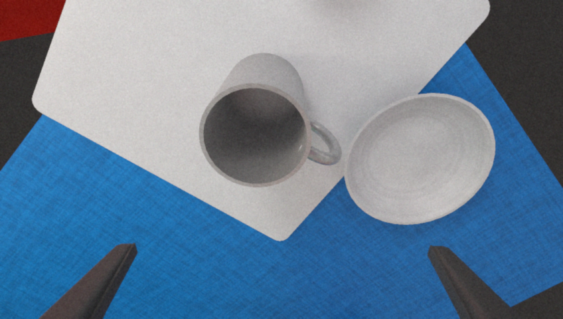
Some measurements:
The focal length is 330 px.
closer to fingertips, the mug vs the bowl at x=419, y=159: the mug
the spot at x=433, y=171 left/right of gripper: right
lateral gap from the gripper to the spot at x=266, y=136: left 0.6 in
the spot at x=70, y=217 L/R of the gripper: left
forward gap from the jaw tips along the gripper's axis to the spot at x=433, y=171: 8.9 in
